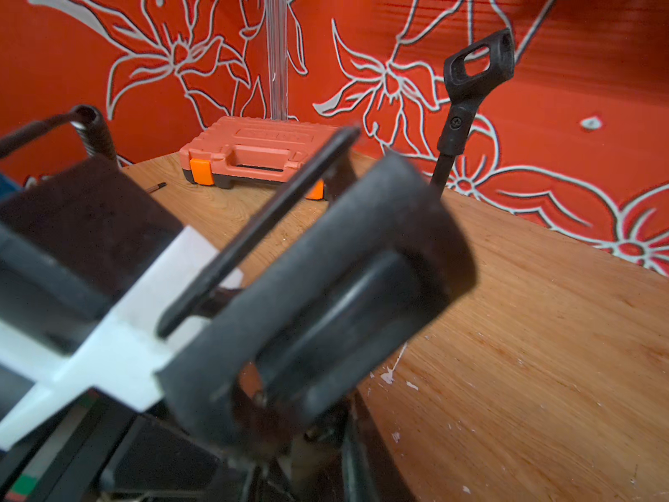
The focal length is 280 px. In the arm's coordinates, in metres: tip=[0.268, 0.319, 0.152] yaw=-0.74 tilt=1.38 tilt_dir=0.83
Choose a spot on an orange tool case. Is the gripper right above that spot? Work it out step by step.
Orange tool case: at (242, 149)
Spot straight below the gripper: (309, 405)
Offset right in the picture ~ -0.113 m
Offset up in the picture ~ 0.421 m
Picture right, in the arm's axes = (cos(yaw), sin(yaw)) = (cos(-0.74), sin(-0.74)) = (0.738, -0.674)
Picture up, in the arm's axes = (-sin(yaw), cos(yaw)) = (0.674, 0.738)
Move = offset right * picture right + offset up * picture up = -0.113 * (0.738, -0.674) + 0.421 * (0.674, 0.738) = (0.200, 0.387) m
Goal = tip + move = (0.268, 0.319) + (0.200, 0.387) = (0.468, 0.706) m
Distance to move = sqrt(0.200**2 + 0.387**2) = 0.436 m
Lined up (within 0.02 m)? 0.436 >= 0.02, so no
